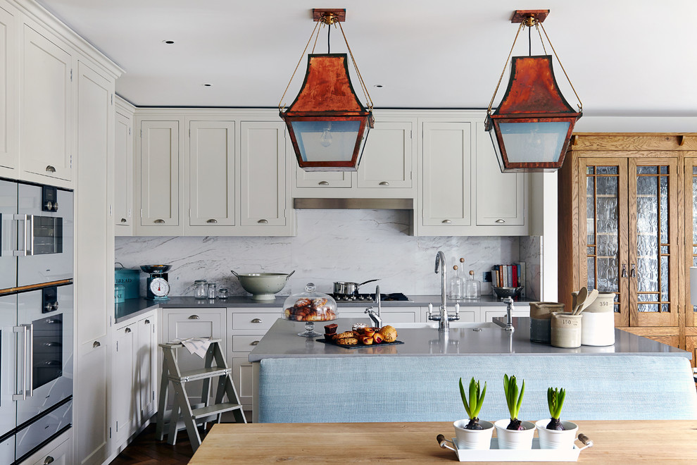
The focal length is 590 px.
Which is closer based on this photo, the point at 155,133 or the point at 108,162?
the point at 108,162

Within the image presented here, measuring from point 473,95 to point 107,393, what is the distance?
10.6 ft

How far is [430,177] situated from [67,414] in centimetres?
313

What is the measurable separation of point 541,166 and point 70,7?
88.4 inches

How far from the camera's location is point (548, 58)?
254cm

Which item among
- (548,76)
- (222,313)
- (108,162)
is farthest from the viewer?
(222,313)

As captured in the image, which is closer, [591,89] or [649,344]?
[649,344]

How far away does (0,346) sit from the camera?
2.32 meters

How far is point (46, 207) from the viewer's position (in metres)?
2.71

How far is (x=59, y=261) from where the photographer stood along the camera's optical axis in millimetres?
2848

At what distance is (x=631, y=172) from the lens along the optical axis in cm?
507

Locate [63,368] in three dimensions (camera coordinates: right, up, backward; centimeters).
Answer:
(-140, -67, -287)

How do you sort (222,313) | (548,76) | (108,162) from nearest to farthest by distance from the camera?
1. (548,76)
2. (108,162)
3. (222,313)

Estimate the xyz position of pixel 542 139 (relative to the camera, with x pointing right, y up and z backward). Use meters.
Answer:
(0.81, 0.39, -2.45)

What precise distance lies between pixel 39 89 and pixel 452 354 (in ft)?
7.38

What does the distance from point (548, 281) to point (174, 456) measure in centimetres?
314

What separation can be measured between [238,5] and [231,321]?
2610 millimetres

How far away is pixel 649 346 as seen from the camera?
2.83 meters

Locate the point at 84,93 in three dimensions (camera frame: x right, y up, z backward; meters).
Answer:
(-1.45, 0.76, -3.22)

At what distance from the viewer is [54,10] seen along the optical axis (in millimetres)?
2738

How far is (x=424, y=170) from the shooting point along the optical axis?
15.8ft

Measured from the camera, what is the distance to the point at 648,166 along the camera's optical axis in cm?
511

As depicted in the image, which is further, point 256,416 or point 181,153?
point 181,153
